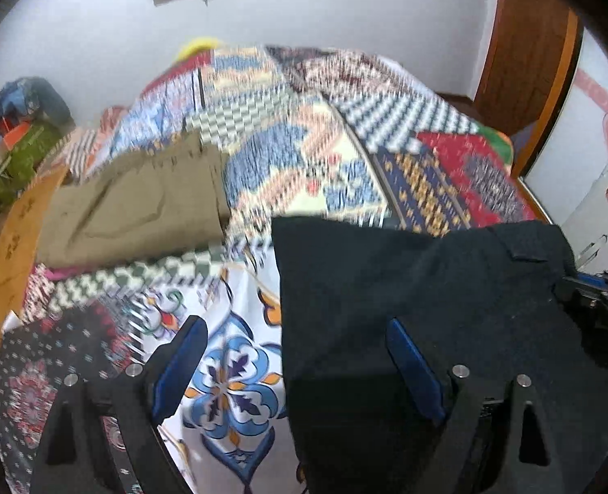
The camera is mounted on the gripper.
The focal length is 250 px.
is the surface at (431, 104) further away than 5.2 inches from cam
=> Yes.
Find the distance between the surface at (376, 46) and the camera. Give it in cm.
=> Maybe 117.1 centimeters.
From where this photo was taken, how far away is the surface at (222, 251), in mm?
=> 228 millimeters, roughly.
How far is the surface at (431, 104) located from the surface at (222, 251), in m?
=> Looks like 0.386 meters.
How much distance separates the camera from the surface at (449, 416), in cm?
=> I'd estimate 4.9 centimeters.
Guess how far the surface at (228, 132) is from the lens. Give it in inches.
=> It's 14.4 inches away.
